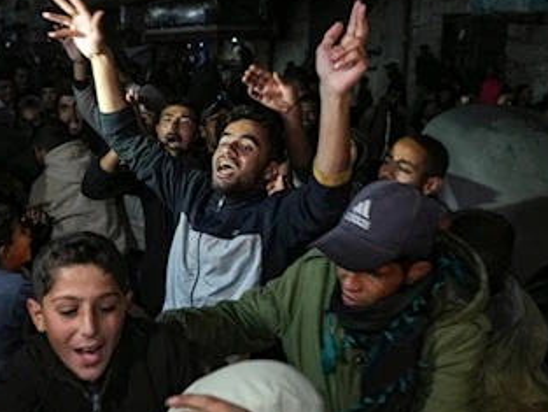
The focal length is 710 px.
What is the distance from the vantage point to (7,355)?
3475mm

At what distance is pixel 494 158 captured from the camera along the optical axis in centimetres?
360

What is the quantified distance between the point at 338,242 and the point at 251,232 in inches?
41.5

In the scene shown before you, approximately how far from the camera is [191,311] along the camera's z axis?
235 cm

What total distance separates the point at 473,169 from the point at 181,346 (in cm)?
213

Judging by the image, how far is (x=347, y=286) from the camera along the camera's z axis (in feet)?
6.54

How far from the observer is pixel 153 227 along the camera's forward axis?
389 cm

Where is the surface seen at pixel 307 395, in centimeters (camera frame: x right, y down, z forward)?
(6, 33, 123)

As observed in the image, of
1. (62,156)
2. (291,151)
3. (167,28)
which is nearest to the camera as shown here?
(291,151)

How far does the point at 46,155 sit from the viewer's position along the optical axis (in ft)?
15.7

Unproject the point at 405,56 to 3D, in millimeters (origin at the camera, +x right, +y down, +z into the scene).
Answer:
(2886, -3277, 15826)

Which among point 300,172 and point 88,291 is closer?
point 88,291

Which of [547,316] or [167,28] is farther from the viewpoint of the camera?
[167,28]

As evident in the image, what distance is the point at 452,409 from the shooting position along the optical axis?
5.81 feet

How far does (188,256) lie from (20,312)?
949 mm

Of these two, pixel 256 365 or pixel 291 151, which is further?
pixel 291 151

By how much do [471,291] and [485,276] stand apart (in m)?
0.06

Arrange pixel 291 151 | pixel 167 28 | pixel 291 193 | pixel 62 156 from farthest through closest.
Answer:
pixel 167 28 → pixel 62 156 → pixel 291 151 → pixel 291 193

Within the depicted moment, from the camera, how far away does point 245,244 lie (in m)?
2.96

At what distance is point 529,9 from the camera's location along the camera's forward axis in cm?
1166

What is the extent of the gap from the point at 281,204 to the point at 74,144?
7.49ft

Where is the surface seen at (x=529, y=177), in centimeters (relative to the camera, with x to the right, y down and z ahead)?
(124, -14, 349)

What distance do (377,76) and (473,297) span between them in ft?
50.6
